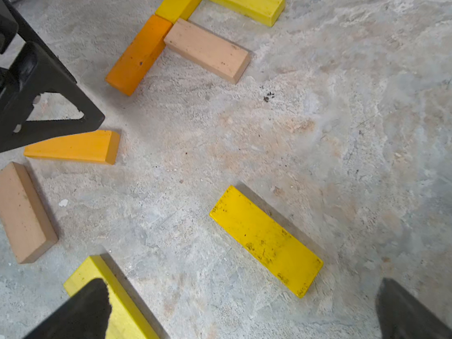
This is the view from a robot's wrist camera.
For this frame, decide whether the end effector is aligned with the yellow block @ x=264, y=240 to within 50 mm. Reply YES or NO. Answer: NO.
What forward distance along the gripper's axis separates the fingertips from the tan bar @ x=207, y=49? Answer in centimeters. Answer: 22.6 cm.
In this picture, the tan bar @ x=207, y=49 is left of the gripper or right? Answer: Left.
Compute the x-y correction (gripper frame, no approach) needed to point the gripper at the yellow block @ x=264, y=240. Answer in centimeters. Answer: Right: 2.0 cm; down: 7.8 cm.
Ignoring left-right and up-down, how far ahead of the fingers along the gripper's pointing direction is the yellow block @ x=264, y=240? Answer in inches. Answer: 3.7 in.
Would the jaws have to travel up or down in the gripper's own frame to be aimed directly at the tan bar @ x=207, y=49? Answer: Up.
